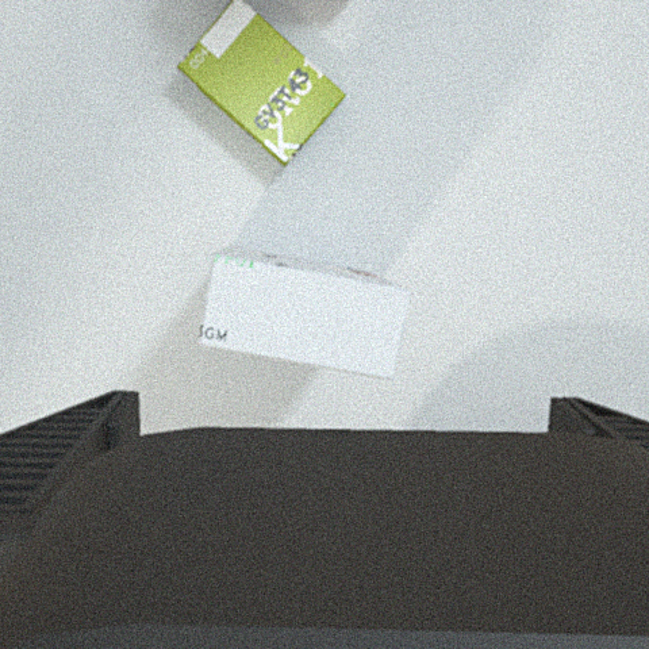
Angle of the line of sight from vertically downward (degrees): 8
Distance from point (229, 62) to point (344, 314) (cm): 14.0
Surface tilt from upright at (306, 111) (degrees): 90
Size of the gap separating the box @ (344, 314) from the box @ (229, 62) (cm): 3.5
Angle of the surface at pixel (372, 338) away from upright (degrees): 90
